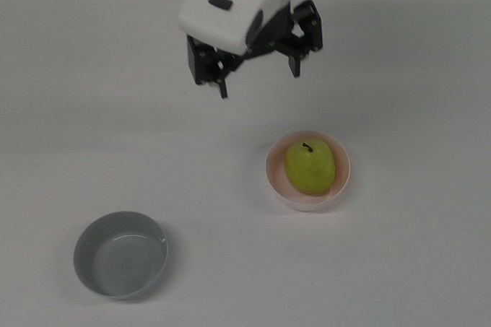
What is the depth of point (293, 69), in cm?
76.1
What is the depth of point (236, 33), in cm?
55.5
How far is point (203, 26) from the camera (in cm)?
55.8
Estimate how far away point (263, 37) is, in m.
0.637
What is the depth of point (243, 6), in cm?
55.7
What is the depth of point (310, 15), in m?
0.683
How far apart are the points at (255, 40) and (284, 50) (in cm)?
7.1
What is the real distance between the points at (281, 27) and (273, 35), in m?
0.012
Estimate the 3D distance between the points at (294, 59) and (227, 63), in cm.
8.8
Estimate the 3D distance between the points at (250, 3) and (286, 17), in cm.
8.7
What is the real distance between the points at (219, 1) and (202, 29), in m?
0.028
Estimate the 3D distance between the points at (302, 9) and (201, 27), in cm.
16.2
